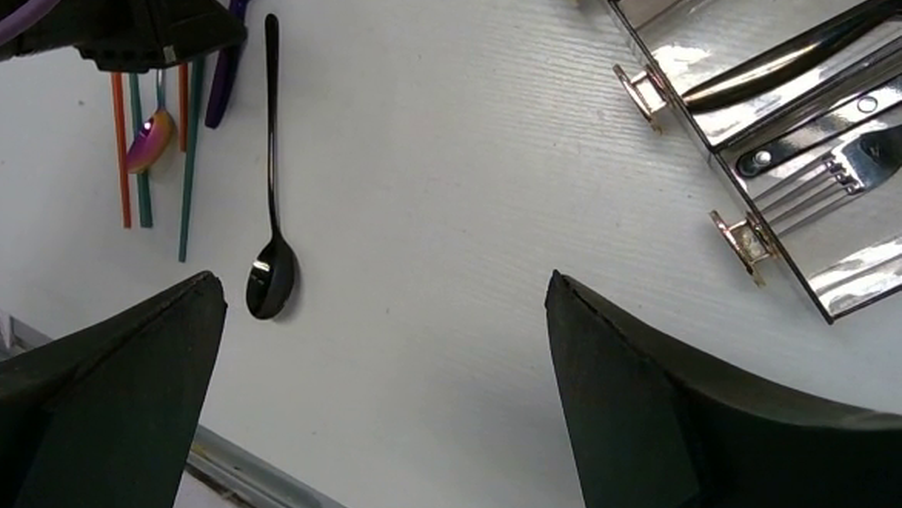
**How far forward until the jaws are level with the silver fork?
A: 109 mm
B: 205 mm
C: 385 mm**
A

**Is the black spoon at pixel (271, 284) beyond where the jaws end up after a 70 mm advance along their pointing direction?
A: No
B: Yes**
B

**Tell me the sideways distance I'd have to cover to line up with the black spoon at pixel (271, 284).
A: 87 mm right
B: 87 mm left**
B

